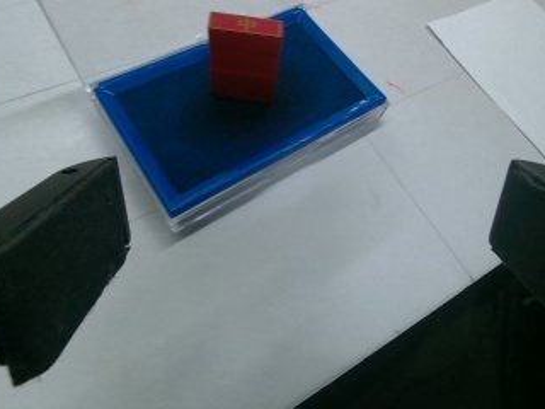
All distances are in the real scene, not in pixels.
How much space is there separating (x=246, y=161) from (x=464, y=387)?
143 mm

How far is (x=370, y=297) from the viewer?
6.81 inches

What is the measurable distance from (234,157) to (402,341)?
11.6cm

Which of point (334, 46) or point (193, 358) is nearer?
point (193, 358)

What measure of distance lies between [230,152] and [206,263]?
0.054 metres

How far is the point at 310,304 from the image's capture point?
0.169 meters

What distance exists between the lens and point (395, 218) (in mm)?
192

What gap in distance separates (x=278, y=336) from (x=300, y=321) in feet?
0.039

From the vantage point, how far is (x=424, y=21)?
0.850 feet

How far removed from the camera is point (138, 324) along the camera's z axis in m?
0.158

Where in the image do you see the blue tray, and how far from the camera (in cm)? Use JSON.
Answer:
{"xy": [181, 181], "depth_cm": 17.2}

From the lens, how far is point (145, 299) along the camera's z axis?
163mm

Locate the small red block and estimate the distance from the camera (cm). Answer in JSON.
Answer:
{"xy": [244, 57], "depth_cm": 16.8}

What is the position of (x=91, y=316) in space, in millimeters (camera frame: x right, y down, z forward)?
(-77, 47, 158)

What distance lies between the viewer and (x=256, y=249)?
0.178 metres

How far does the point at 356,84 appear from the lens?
0.680 feet

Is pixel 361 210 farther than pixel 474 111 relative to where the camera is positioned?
No

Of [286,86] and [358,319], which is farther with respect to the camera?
[286,86]

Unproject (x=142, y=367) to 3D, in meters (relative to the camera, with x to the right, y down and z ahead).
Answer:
(-0.053, 0.066, 0.152)
